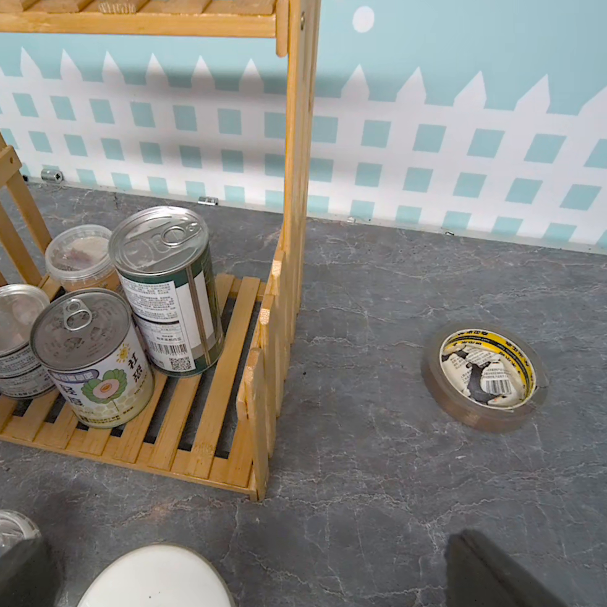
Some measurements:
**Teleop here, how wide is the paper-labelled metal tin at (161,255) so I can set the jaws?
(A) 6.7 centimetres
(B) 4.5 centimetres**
A

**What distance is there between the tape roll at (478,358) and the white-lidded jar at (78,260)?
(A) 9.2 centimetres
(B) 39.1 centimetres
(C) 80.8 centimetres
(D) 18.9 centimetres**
B

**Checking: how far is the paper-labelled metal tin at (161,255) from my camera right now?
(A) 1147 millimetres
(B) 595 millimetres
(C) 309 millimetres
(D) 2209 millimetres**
C

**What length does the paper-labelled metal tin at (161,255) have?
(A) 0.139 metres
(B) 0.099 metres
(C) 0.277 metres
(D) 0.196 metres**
A

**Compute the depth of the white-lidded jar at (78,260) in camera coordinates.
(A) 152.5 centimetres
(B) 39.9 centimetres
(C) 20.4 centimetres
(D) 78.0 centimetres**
B

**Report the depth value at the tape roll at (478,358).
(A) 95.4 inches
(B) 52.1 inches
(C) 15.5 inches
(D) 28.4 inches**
C

